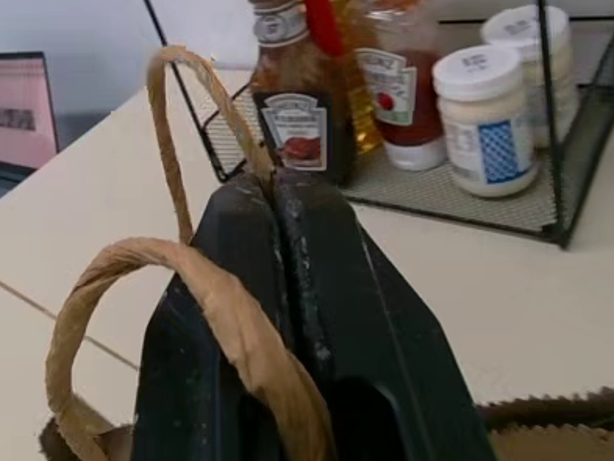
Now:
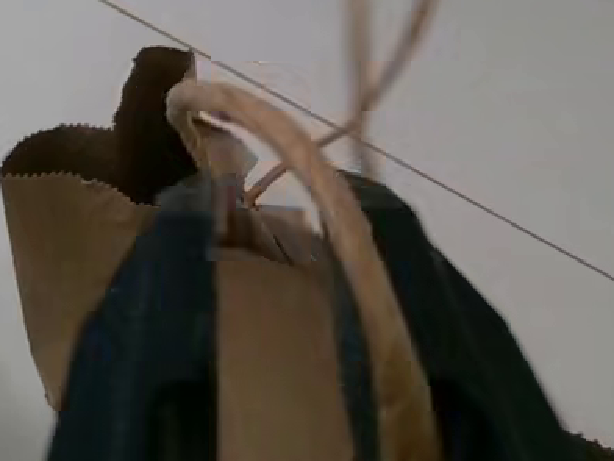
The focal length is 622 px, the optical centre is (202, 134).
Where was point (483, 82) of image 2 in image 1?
hidden
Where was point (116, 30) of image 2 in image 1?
[102, 373]
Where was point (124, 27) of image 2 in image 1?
[109, 368]
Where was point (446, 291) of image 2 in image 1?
on the gripper
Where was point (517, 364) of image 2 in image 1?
on the gripper
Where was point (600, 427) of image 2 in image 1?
out of view
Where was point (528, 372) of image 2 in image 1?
on the gripper
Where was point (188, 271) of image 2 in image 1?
on the gripper
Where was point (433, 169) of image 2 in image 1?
out of view
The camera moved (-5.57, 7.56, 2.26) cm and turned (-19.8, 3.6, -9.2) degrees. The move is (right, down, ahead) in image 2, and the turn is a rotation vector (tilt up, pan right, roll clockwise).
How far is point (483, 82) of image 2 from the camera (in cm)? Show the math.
In image 1: hidden, so can't triangulate
Depth by eye ≈ 36.7 cm
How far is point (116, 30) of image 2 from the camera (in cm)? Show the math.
In image 1: (102, 373)
Lens distortion: small
With the camera's turn undone = (102, 373) rotated by (19.8, -3.6, 9.2) degrees = (50, 129)
Shift in y = 129 - 30 = 99 px
Pixels from centre = 129 - 134 = -5 px
Depth = (focal length · move down - pixels from centre · move ahead) / shift = (622 · 7.56 - (-5) · 2.26) / 99 = (4702.32 - (-11.3)) / 99 = 4713.62 / 99 = 47.6 cm
